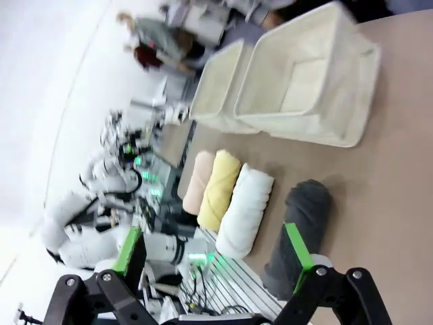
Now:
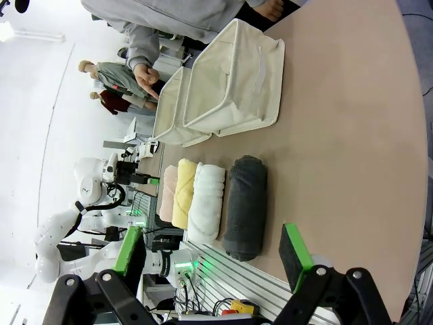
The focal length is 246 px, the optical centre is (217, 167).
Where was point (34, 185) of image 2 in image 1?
[53, 132]
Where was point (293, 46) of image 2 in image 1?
[391, 58]
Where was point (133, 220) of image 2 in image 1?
[149, 188]
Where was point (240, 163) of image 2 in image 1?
[304, 189]
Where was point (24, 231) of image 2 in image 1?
[35, 177]
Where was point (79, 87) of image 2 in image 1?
[113, 40]
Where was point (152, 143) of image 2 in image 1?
[181, 112]
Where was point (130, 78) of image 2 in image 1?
[169, 39]
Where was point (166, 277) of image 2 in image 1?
[177, 265]
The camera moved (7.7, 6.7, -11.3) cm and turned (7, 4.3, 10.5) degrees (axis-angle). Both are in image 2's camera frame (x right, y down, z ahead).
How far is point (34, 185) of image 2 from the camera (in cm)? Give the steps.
Match in image 1: (53, 132)
Lens distortion: too large to triangulate
Estimated depth ≈ 396.6 cm
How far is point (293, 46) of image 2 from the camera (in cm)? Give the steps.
Match in image 1: (391, 58)
Lens distortion: too large to triangulate
Estimated depth ≈ 48.9 cm
